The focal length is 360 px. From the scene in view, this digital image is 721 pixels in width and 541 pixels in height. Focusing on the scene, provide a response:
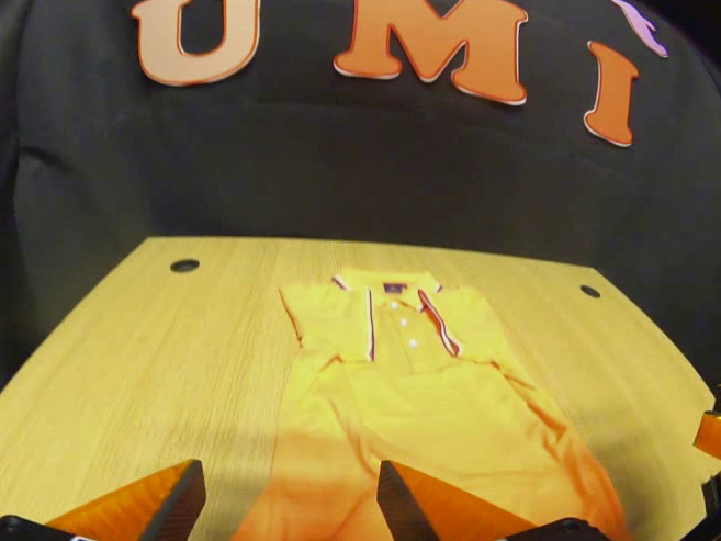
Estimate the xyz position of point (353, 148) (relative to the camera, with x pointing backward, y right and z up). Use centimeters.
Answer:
(-65.4, -0.3, 27.2)

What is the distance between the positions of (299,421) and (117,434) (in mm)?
190

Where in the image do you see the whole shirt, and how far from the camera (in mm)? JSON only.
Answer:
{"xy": [408, 396], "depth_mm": 359}

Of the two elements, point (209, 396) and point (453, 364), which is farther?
point (453, 364)

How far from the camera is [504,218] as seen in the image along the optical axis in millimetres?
751

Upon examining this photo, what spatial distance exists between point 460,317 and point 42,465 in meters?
0.584

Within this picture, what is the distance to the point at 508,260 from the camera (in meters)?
0.805

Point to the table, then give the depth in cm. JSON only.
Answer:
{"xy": [138, 353], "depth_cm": 36.8}

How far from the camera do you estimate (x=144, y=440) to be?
253mm

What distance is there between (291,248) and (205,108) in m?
0.381

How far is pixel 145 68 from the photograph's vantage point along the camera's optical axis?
500 millimetres

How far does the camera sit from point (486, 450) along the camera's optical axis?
0.291 meters

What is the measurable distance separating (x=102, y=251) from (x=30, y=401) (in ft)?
1.671

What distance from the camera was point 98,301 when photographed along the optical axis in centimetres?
46.5

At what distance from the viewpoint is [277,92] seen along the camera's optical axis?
22.74 inches

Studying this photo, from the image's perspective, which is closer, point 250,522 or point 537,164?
point 250,522

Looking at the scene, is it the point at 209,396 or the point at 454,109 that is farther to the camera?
the point at 454,109

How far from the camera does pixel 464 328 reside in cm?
49.3

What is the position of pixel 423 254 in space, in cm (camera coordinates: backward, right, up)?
(-77.0, 13.9, 4.3)
